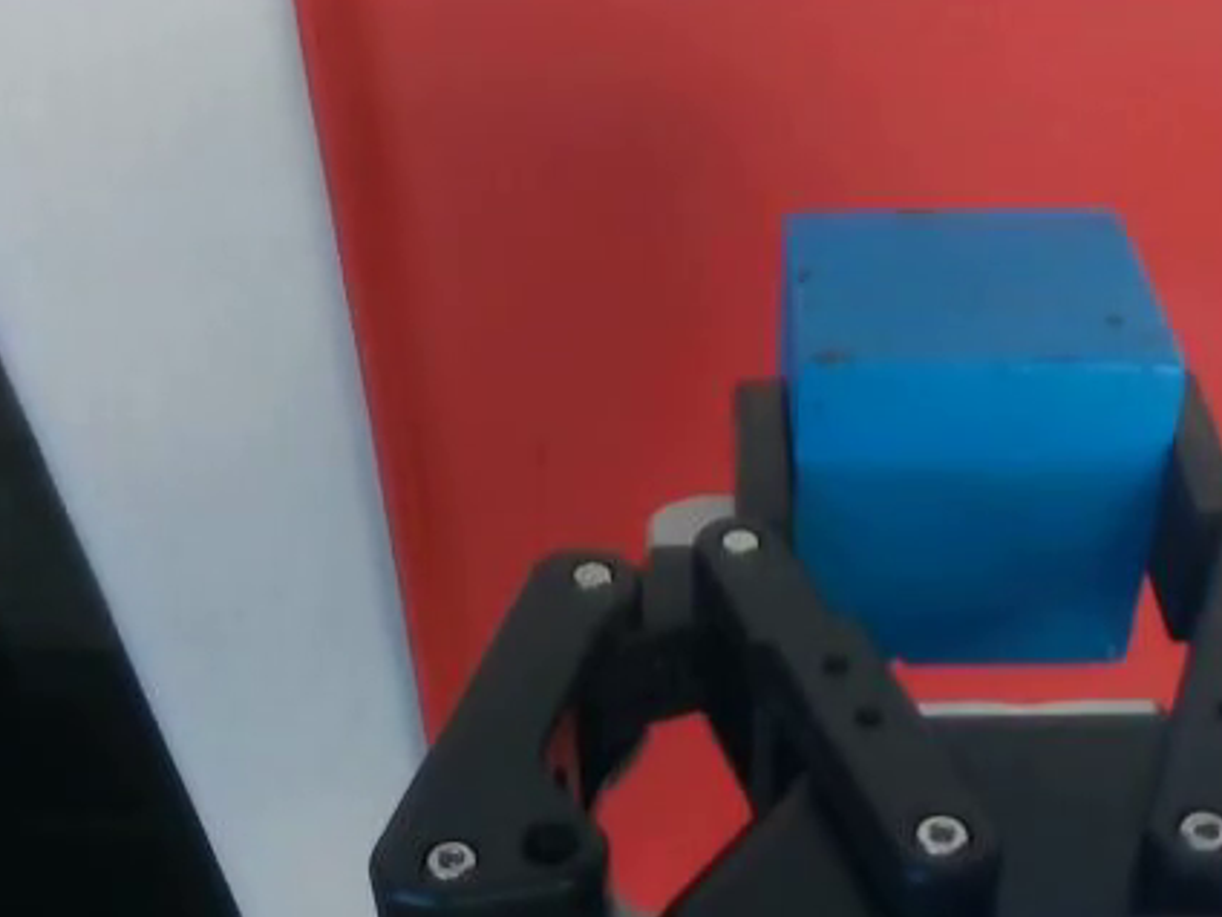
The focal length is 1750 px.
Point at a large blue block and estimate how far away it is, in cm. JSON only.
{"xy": [969, 422], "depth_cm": 19.5}
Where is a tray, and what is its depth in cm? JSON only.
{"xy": [540, 220], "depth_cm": 40.0}
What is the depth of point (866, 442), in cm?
19.7
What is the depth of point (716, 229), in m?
0.399
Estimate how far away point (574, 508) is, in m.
0.456
